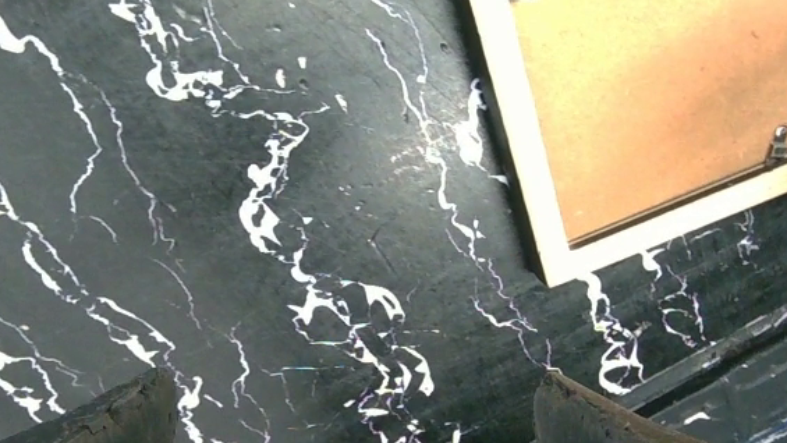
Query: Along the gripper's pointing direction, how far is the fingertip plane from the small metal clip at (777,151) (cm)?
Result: roughly 16.8 cm
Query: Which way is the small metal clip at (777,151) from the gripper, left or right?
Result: right
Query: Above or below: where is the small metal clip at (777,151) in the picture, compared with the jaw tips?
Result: above
